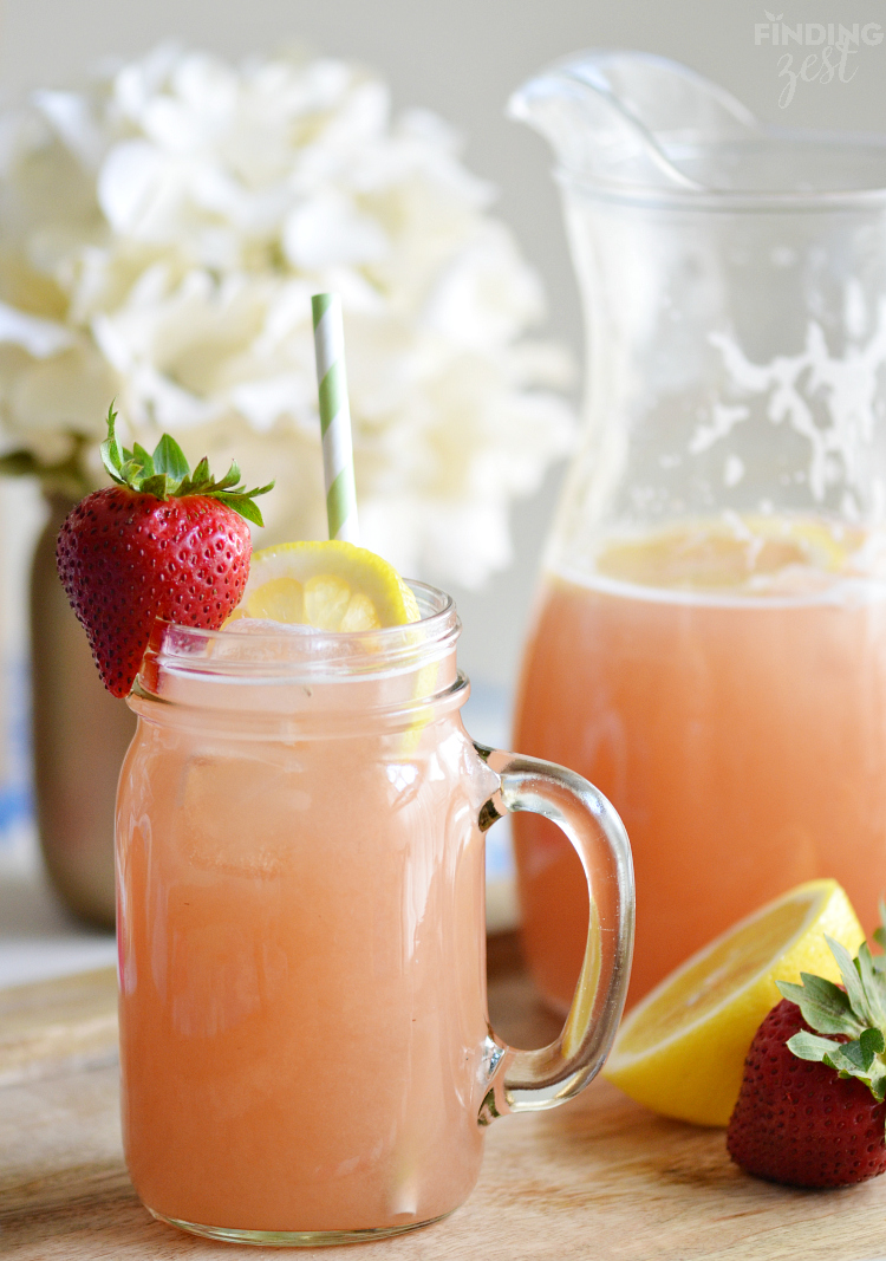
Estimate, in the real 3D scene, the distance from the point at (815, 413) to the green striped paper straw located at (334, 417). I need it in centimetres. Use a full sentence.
The estimated distance from the green striped paper straw located at (334, 417) to the point at (815, 413) is 14.7 centimeters.

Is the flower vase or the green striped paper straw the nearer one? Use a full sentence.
Out of the flower vase and the green striped paper straw, closest to the camera is the green striped paper straw.

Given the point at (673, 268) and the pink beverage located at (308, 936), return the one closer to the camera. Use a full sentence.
Comparing the point at (673, 268) and the pink beverage located at (308, 936), the smaller distance from the camera belongs to the pink beverage located at (308, 936).

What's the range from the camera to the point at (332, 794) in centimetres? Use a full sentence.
From the viewpoint of this photo, the point at (332, 794) is 49.0 centimeters away.

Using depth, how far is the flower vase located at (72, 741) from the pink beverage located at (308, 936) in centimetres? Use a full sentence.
The segment joining the flower vase located at (72, 741) and the pink beverage located at (308, 936) has a length of 25.8 centimeters.

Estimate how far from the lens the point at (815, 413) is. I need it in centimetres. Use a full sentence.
Looking through the camera, the point at (815, 413) is about 60.7 centimeters away.

